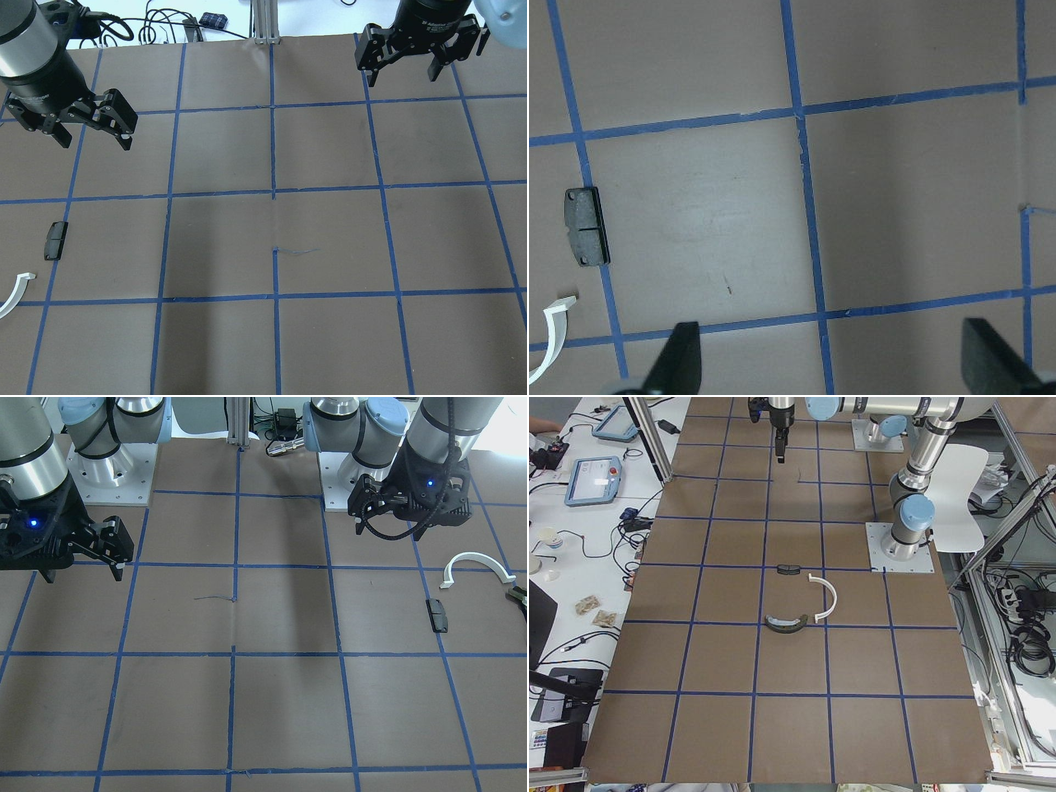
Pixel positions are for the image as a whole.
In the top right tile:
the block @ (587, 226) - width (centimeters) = 4.1
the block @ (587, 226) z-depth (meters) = 0.472
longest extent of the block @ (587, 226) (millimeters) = 90
